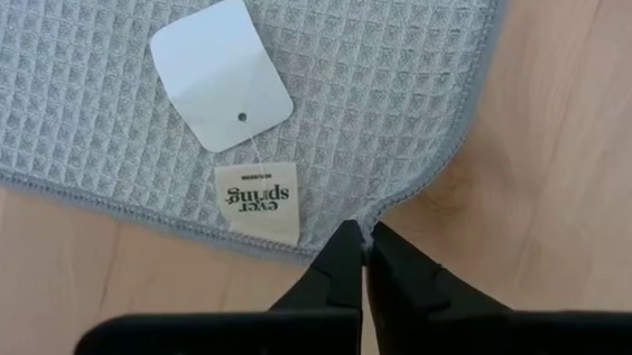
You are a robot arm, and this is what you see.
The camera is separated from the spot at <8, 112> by 5.4 in.
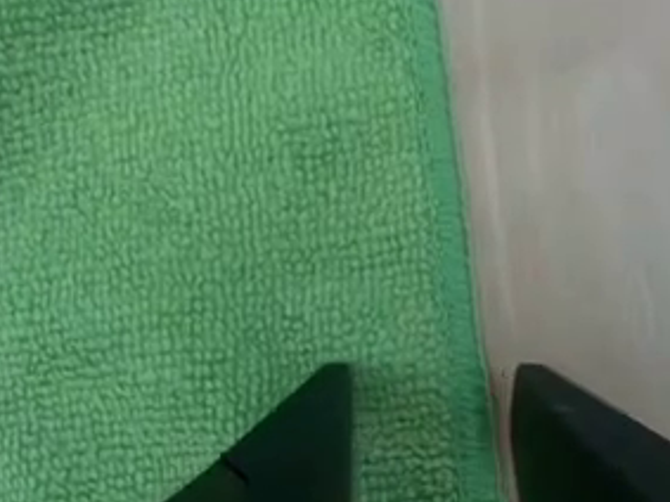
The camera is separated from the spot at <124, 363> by 4.6 in.
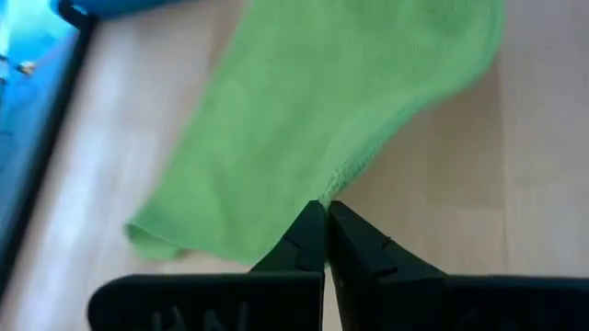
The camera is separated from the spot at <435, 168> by 8.4 in.
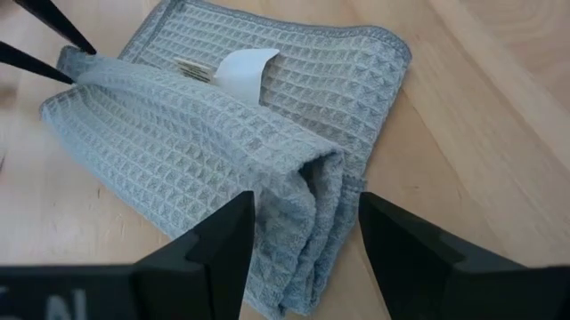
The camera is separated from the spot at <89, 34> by 10.4 in.
